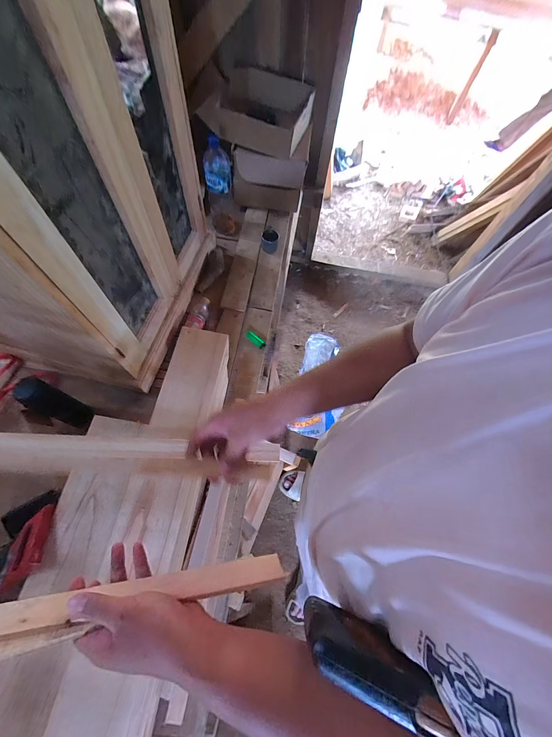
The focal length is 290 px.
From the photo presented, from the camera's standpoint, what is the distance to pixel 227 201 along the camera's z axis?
106.4 centimetres

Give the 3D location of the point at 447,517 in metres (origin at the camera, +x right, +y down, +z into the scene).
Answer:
(0.122, 0.106, 0.204)

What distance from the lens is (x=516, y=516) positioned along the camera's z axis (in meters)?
0.17

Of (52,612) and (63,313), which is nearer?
(52,612)

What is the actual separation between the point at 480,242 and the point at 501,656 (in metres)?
1.94

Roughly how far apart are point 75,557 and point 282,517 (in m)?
0.94

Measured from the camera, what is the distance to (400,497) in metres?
0.25

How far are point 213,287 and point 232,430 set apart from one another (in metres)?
0.70

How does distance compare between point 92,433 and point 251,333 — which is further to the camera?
point 251,333

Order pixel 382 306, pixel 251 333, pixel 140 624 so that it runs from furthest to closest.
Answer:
pixel 382 306
pixel 251 333
pixel 140 624

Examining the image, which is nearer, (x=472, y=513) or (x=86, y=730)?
(x=472, y=513)

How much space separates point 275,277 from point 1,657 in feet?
3.28

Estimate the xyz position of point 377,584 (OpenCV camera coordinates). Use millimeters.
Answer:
(96, 204, 269)

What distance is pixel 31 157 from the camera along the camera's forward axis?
38.9 centimetres

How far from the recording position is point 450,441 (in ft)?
0.73

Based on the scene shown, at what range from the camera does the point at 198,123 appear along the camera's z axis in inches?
30.85

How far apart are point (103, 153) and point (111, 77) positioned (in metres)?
0.11

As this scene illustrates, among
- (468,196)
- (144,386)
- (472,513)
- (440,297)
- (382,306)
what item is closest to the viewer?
(472,513)

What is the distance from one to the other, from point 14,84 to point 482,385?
601 mm

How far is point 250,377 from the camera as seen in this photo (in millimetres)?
881

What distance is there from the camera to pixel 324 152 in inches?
45.55

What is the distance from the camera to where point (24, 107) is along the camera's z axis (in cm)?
36.5

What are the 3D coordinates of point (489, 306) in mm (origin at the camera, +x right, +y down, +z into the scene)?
(173, -50, 233)
